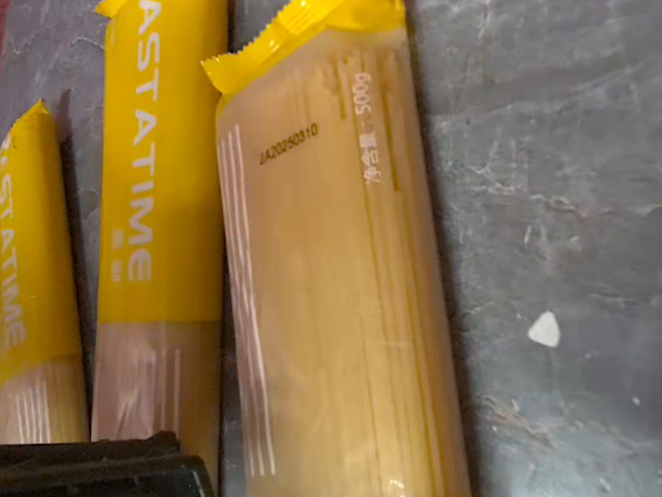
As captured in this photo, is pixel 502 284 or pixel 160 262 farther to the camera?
pixel 160 262

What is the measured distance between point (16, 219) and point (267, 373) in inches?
9.56

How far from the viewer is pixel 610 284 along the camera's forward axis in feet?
0.435

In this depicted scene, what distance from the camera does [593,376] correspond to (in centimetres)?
13.4

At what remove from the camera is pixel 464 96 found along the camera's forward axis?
0.569 ft

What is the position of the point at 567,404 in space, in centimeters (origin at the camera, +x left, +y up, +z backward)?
(-6.0, -3.7, -13.9)

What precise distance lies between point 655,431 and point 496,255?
60 millimetres

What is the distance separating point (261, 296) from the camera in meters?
0.198

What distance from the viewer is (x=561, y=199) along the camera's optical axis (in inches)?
5.71

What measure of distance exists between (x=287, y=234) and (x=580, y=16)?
10.3 centimetres

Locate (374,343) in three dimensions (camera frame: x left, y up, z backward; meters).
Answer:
(-0.013, -0.025, -0.162)

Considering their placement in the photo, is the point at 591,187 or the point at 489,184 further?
the point at 489,184

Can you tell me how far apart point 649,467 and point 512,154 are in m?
0.083

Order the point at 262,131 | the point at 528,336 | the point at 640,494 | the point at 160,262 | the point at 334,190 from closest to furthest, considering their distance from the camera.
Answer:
the point at 640,494 < the point at 528,336 < the point at 334,190 < the point at 262,131 < the point at 160,262

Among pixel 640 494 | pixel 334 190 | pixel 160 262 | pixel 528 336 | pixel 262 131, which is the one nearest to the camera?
pixel 640 494

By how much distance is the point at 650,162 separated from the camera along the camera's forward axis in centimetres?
12.8

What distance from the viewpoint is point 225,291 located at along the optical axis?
0.850 feet

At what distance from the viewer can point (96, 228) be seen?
357mm

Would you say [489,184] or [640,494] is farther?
[489,184]

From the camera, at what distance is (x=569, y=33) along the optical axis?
14.7 cm

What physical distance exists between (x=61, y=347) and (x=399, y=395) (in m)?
0.245

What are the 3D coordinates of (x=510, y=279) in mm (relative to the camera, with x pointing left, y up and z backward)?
(-50, -8, -155)

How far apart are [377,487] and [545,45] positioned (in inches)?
4.74
